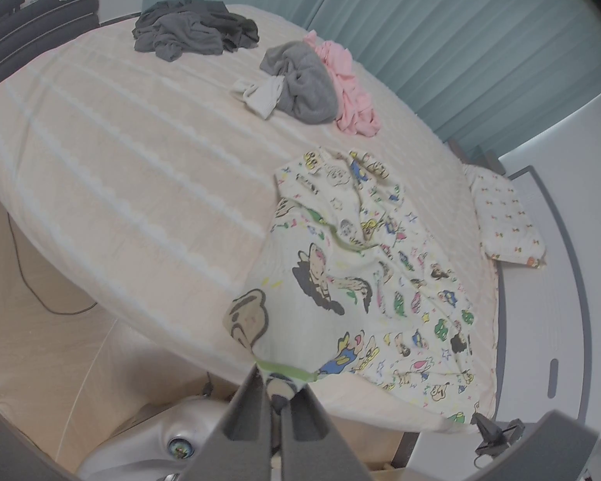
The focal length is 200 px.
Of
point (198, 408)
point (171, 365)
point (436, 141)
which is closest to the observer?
point (198, 408)

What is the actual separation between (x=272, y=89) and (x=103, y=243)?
0.38 metres

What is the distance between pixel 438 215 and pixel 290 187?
52.3 centimetres

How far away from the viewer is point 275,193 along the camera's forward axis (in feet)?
0.96

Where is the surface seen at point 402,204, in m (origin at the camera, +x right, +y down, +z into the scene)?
(0.234, -0.084, 0.439)

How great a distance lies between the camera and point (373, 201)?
0.37m

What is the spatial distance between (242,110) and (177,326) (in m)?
0.37

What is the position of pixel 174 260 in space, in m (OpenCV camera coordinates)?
(-0.138, 0.020, 0.194)

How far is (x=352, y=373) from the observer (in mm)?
249

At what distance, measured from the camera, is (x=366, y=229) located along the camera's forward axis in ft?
1.13

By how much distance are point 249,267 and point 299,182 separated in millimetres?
154

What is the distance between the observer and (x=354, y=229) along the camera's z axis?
328 mm

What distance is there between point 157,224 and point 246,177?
14.0 cm

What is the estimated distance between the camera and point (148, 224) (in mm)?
191

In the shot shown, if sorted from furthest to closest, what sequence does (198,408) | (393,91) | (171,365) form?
1. (393,91)
2. (171,365)
3. (198,408)

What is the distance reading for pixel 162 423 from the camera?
229 mm

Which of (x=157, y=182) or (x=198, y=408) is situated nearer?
(x=157, y=182)

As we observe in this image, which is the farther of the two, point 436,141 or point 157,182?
point 436,141

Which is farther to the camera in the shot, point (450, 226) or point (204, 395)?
point (450, 226)

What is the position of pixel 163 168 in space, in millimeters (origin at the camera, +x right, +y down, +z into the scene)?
(-178, -101, 224)

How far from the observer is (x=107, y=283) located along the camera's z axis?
0.511 feet

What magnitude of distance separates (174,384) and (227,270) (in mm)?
515

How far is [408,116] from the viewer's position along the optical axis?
88.6cm
